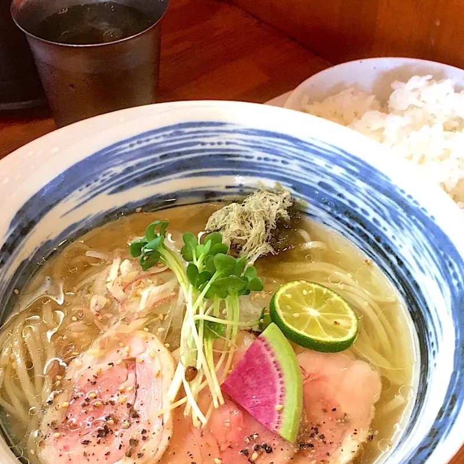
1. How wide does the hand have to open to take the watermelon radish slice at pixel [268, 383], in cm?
About 2.8 centimetres.
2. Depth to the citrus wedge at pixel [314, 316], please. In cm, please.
About 33.7 centimetres.
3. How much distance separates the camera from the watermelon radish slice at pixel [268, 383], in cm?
About 31.1 centimetres.
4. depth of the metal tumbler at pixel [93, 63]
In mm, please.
About 396 millimetres.
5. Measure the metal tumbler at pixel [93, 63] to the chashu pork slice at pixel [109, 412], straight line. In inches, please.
About 6.6 inches.
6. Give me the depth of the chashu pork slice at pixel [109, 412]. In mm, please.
About 313 millimetres.
